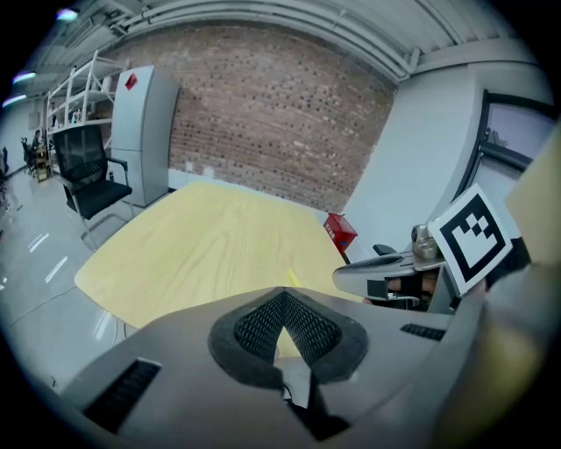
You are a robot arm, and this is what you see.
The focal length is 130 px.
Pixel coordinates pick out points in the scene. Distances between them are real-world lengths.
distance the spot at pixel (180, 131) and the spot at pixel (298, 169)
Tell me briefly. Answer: Roughly 1557 millimetres in a straight line.
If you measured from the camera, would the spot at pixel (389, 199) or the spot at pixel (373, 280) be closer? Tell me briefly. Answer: The spot at pixel (373, 280) is the nearer one.
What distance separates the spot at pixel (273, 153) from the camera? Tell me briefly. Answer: Somewhere near 1453 millimetres.
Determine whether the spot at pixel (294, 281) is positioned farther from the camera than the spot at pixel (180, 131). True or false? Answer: false
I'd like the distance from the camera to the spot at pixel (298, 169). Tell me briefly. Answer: Its depth is about 1568 millimetres.
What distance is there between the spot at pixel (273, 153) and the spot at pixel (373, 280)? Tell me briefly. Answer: Around 1609 millimetres.
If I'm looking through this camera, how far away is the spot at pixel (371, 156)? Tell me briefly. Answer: That's 1480 millimetres.
